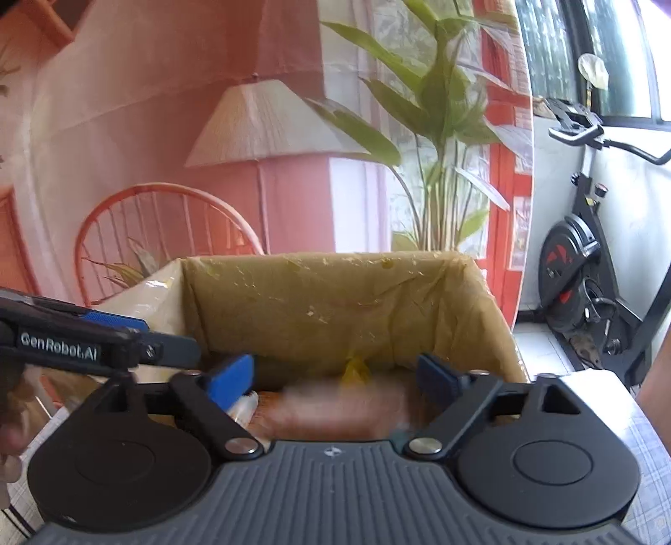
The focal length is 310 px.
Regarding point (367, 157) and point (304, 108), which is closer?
point (304, 108)

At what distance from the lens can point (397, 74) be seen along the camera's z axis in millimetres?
402

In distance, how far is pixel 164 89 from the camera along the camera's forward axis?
0.371 metres

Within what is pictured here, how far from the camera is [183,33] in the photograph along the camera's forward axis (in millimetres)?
336

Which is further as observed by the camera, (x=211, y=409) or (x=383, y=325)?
(x=383, y=325)

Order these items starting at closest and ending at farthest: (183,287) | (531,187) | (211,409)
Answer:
(211,409)
(183,287)
(531,187)

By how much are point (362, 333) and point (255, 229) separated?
27.4cm

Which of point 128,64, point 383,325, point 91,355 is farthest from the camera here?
point 128,64

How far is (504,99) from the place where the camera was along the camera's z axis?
42.2 centimetres

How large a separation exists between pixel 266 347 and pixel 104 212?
1.296 feet

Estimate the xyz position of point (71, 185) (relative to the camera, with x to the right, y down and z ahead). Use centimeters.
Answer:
(-46.8, -16.9, 40.3)

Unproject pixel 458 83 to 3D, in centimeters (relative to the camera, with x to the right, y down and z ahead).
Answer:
(20.7, -31.8, 40.7)

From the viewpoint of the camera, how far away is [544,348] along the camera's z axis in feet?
3.691

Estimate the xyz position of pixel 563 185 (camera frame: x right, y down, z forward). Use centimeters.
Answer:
(115.4, -46.1, 119.2)

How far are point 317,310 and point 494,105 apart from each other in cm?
45.8

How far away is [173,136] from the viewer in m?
0.404

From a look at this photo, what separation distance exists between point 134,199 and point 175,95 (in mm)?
181

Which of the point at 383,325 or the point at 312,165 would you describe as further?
the point at 312,165

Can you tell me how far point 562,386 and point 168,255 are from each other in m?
0.537

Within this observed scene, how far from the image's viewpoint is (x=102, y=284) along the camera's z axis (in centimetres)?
48.4

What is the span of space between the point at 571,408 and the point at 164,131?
21.14 inches

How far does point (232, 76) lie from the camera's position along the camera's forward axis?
1.245 feet

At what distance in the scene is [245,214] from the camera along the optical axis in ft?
1.540
